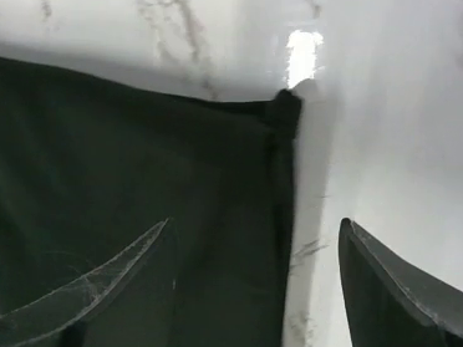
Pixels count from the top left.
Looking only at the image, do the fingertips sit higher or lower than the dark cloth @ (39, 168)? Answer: lower
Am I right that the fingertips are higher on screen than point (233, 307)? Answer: yes
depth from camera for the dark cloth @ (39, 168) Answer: ~222 mm
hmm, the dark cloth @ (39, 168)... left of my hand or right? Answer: left
